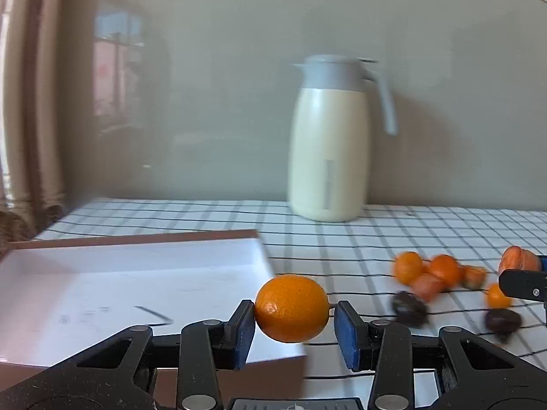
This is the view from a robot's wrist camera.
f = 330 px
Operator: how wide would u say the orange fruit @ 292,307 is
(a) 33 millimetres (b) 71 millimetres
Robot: a
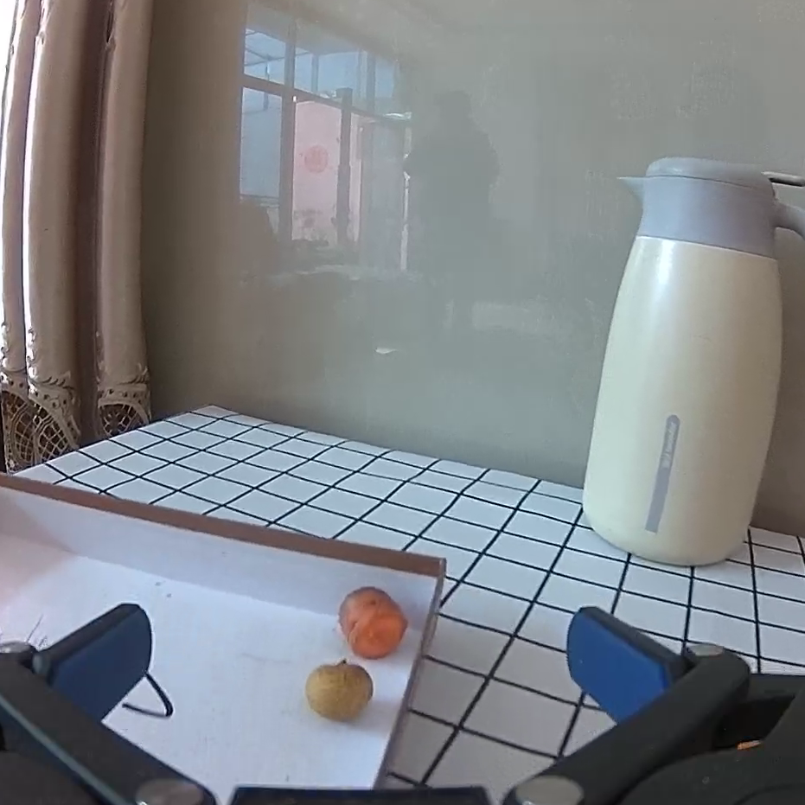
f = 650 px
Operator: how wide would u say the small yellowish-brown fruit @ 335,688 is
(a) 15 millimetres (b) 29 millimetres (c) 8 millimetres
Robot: b
